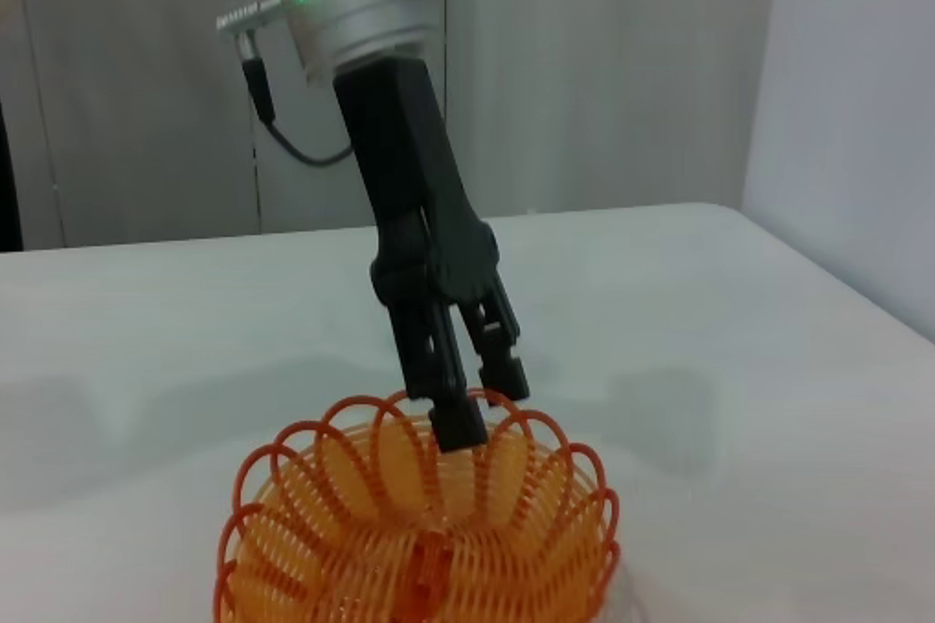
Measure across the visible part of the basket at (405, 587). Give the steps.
Physical size: about 13.9 cm
Opposite edges: (217, 585), (616, 567)
Apparent size = sqrt((616 - 217)^2 + (585 - 567)^2) = 399 px
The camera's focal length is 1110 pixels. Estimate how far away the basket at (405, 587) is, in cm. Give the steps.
Depth = focal length * physical size / apparent size = 1110 * 13.9 / 399 = 38.7 cm
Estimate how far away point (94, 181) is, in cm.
168.1
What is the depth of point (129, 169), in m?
1.680
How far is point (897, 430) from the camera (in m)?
0.572
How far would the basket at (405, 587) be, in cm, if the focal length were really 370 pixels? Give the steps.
Depth = focal length * physical size / apparent size = 370 * 13.9 / 399 = 12.9 cm
